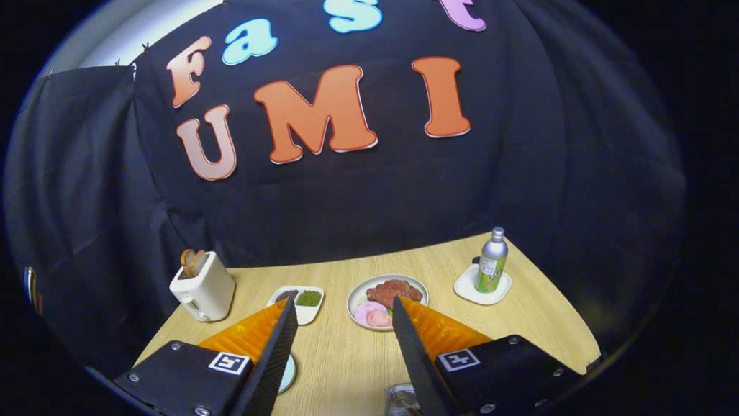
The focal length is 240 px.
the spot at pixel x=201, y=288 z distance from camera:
479 millimeters
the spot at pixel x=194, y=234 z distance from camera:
907 millimeters
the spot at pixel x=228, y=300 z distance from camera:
595 millimeters
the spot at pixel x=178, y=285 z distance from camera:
449 millimeters
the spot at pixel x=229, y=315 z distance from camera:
554 millimeters
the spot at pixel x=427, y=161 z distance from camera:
715 millimeters
